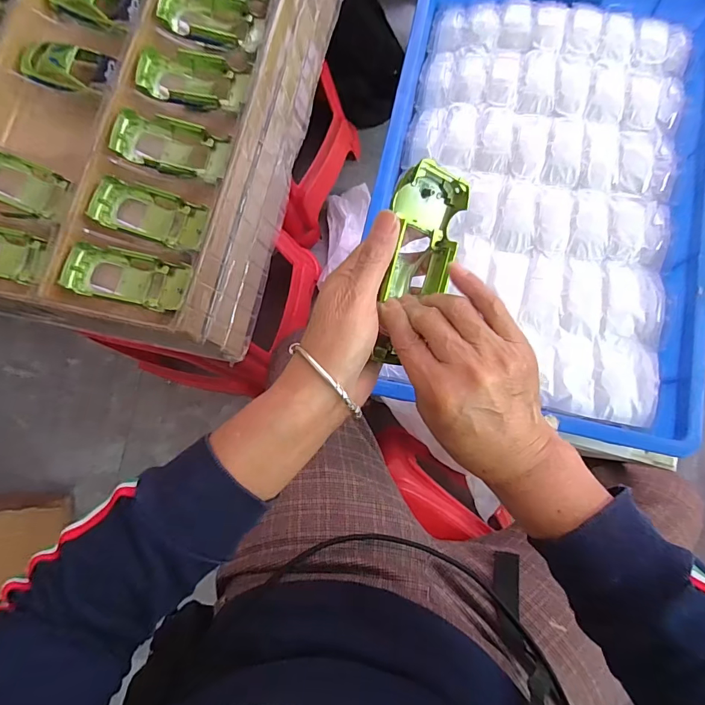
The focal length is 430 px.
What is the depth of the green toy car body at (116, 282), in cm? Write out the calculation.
Opposite edges: (63, 263), (186, 290)
True size ~ 13.3 cm
Apparent size = sqrt((186 - 63)**2 + (290 - 263)**2) = 126 px
Depth = focal length * true size / apparent size = 430 * 13.3 / 126 = 45.4 cm
